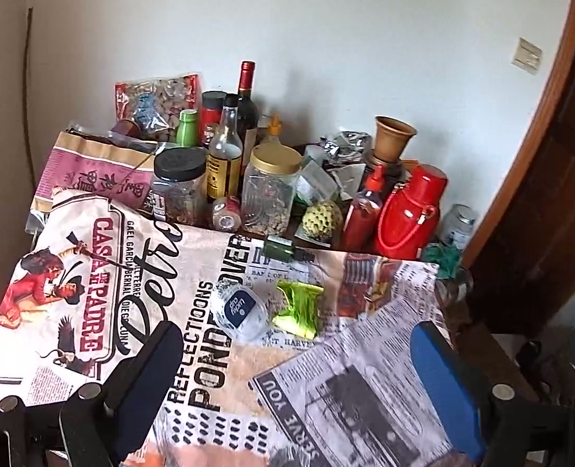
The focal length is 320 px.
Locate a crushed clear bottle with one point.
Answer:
(239, 312)

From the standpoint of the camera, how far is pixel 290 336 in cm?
45.1

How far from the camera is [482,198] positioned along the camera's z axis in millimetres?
893

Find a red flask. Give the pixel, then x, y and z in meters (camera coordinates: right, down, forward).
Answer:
(410, 211), at (0.212, -0.038, 0.528)

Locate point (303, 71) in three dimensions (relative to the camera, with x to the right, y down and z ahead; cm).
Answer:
(3.6, -39.3, 70.9)

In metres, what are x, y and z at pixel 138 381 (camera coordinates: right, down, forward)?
(-0.044, 0.043, 0.079)

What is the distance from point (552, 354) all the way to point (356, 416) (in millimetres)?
1613

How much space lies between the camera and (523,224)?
1490mm

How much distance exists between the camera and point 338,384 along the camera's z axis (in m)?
0.399

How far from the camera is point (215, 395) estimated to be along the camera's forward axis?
361 millimetres

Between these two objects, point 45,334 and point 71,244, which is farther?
point 71,244

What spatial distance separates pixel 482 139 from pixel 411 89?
0.265 m

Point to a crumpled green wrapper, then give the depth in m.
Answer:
(300, 308), 0.461 m

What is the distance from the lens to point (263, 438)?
12.87 inches

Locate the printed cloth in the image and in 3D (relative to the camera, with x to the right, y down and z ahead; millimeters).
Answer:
(348, 403), at (80, 224, 377)

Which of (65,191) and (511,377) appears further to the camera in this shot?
(511,377)

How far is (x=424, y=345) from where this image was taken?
0.101 metres

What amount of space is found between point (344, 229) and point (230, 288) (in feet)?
0.923

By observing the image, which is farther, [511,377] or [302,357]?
[511,377]

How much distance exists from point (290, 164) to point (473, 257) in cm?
85.0

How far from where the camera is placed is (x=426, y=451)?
12.78 inches
